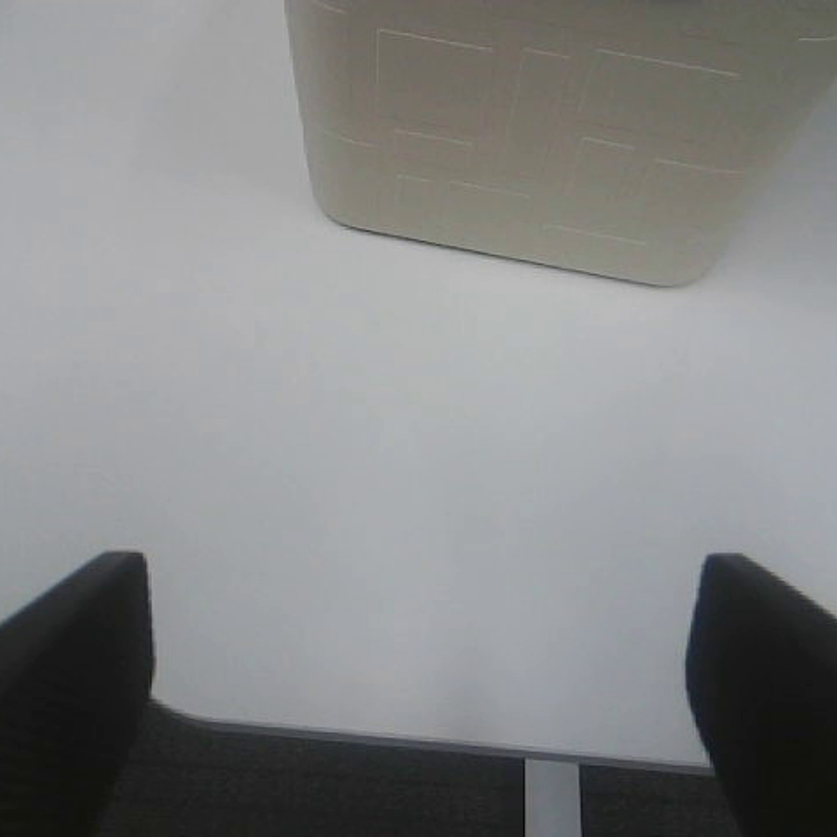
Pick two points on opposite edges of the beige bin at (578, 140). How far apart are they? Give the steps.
Actual span ≈ 18.0 cm
Edges: (304, 143), (789, 143)
Span in the image = 789 − 304 = 485 px
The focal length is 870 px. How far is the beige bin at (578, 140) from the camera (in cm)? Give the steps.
Depth = focal length × actual span ÷ span in the image = 870 × 18.0 ÷ 485 = 32.3 cm
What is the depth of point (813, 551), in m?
0.32
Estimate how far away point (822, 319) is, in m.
0.39
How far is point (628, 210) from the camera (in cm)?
34.2
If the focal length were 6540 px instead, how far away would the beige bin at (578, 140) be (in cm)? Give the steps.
Depth = focal length × actual span ÷ span in the image = 6540 × 18.0 ÷ 485 = 242.7 cm
